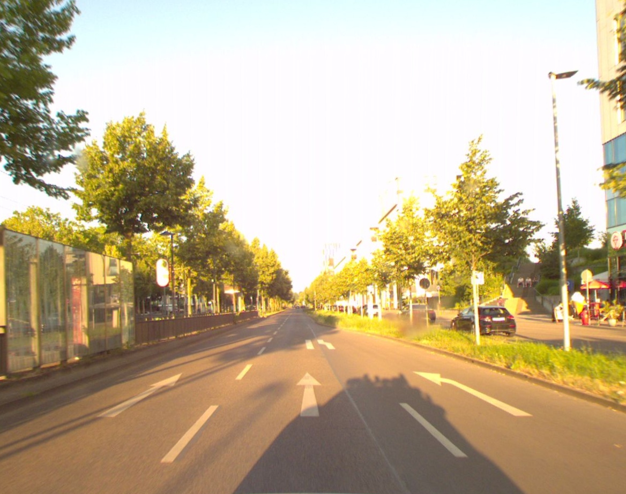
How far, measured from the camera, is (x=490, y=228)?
17288mm

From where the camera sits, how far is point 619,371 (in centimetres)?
990

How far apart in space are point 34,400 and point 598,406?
8.90 m

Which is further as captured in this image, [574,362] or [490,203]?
[490,203]

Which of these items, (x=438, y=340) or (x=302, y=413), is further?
(x=438, y=340)

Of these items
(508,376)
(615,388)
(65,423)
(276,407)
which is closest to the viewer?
(65,423)

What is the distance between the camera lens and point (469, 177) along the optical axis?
18.8 metres

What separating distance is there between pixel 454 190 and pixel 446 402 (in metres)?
12.2

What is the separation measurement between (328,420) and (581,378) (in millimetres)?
5347

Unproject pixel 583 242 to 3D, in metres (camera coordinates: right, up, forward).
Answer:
(28.32, 0.20, 56.98)

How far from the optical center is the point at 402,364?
546 inches

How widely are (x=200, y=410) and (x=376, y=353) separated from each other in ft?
33.7

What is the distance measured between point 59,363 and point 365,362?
7.87m

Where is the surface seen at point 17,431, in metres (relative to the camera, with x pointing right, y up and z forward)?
(-3.81, -2.34, 6.26)

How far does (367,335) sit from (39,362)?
770 inches

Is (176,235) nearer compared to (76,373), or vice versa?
(76,373)

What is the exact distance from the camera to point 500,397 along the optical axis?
8.75 meters

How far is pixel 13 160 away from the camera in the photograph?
26.9ft

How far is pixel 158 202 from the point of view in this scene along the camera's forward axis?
16092 millimetres

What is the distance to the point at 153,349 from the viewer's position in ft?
56.3

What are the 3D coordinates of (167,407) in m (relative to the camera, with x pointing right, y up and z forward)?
(-2.33, -2.51, 7.91)

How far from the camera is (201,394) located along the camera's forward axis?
358 inches

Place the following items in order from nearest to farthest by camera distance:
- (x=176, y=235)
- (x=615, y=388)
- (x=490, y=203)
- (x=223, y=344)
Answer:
(x=615, y=388), (x=490, y=203), (x=223, y=344), (x=176, y=235)
